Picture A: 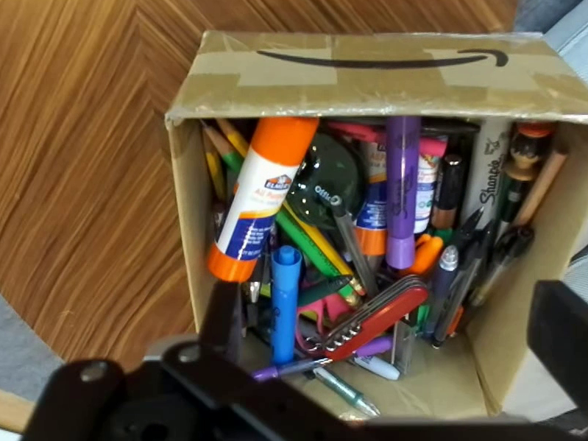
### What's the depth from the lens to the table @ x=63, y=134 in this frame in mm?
approximately 355 mm

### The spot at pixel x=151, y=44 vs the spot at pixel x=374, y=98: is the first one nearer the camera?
no

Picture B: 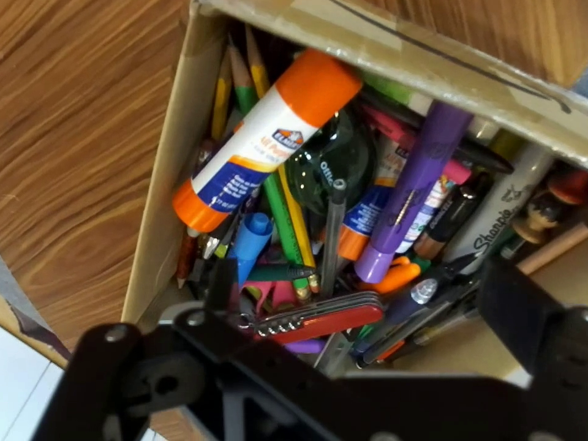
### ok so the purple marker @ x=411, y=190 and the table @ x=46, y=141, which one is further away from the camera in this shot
the table

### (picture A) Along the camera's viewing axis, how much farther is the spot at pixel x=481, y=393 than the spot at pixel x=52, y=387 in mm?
approximately 279 mm

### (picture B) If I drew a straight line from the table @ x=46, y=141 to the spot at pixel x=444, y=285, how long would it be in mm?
approximately 287 mm

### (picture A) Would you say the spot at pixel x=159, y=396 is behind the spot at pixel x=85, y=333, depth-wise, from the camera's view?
no

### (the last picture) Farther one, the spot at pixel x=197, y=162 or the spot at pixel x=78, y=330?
the spot at pixel x=78, y=330

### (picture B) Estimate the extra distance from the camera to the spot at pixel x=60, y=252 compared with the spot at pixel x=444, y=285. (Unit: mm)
approximately 140 mm

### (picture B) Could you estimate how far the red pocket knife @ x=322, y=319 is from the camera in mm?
approximately 272 mm

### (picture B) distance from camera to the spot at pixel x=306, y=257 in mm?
approximately 266 mm

